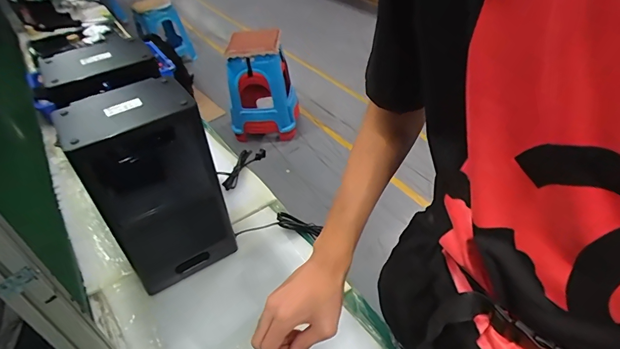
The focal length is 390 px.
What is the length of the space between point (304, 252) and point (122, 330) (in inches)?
14.53

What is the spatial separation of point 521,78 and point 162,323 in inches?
27.43

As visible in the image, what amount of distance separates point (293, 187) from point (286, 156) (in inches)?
8.50

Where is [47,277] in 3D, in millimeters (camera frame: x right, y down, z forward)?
(-301, 118, 453)

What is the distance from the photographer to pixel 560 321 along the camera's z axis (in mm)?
281

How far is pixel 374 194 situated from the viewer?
460 millimetres

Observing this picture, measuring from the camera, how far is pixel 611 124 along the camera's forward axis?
0.639 ft

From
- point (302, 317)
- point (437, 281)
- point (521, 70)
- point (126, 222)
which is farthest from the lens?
point (126, 222)

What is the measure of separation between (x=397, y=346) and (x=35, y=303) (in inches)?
18.55

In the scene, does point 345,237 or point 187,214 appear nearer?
point 345,237

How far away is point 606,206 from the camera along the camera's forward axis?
21.9 centimetres

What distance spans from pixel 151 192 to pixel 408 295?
0.430 meters

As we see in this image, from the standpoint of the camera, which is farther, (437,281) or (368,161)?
(368,161)

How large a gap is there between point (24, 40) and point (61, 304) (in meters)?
2.004

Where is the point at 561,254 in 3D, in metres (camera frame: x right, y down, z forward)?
(0.164, 0.052, 0.258)

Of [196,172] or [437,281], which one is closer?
[437,281]

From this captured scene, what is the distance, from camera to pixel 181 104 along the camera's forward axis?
23.27 inches

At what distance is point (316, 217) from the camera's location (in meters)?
2.224

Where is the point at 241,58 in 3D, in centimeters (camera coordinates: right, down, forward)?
(-35.9, -60.6, 206.6)

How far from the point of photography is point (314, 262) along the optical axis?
17.96 inches

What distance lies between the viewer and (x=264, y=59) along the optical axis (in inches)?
78.12

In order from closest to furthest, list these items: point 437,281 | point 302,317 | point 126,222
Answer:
point 437,281, point 302,317, point 126,222

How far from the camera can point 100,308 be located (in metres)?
0.750
